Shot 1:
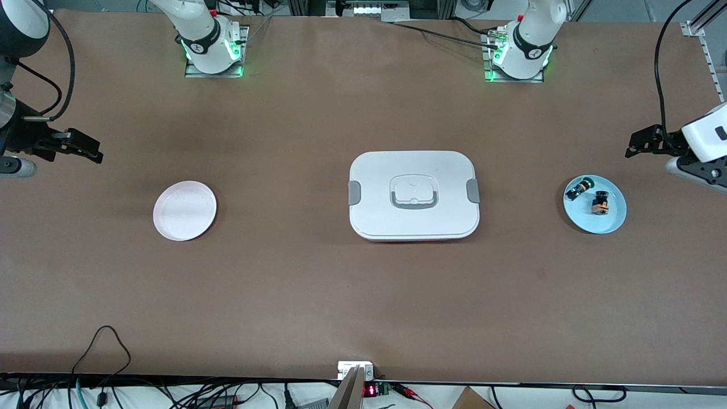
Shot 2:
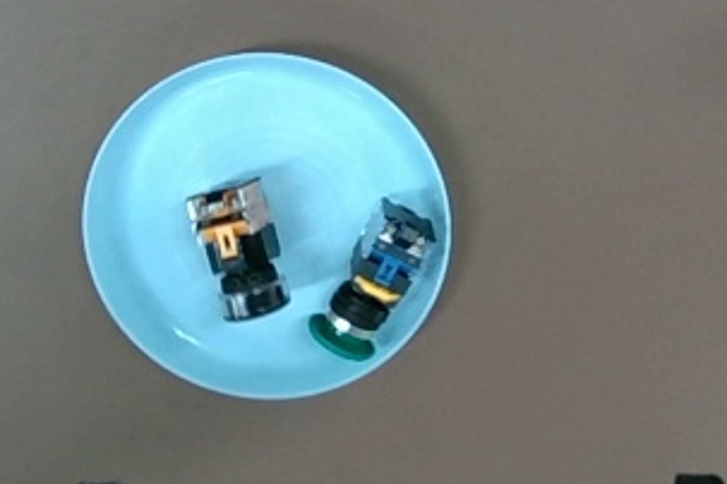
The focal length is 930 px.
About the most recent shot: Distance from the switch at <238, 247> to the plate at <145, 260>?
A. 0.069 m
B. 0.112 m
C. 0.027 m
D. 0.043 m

A

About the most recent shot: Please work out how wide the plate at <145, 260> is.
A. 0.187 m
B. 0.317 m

A

